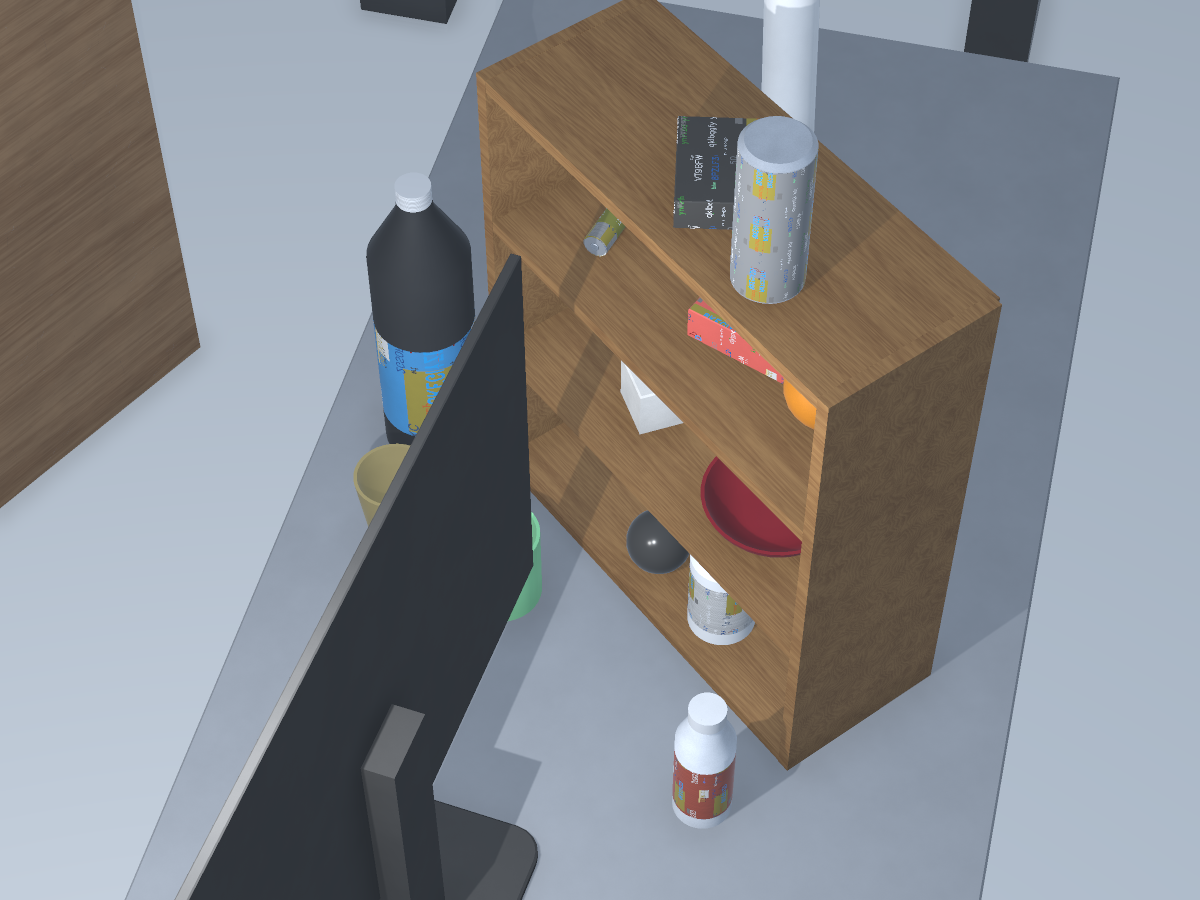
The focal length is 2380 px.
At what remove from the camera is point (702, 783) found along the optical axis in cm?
185.7

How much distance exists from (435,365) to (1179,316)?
1654 mm

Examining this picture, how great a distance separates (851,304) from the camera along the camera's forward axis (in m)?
1.64

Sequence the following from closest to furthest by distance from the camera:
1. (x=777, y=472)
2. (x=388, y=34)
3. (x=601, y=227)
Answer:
(x=777, y=472)
(x=601, y=227)
(x=388, y=34)

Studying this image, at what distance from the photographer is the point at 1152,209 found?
3.51m

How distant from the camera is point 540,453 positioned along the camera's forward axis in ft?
7.02

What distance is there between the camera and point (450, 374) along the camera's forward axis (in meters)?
1.61

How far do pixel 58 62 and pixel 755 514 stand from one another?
4.223 ft

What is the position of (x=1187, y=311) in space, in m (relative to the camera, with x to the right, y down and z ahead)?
(0.837, -0.197, 3.384)

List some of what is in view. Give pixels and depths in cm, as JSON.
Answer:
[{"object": "bottle", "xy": [417, 303], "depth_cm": 197.7}]

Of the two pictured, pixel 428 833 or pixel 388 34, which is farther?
pixel 388 34

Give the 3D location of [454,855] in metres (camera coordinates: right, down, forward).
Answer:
(-0.115, 0.322, 1.885)

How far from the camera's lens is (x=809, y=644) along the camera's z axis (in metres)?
1.81

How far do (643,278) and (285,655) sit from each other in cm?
45.8

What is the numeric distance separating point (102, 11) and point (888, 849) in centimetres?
149.3

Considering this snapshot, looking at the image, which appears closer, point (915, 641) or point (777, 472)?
point (777, 472)

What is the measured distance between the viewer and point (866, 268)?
166.6 centimetres

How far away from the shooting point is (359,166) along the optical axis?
3.57m
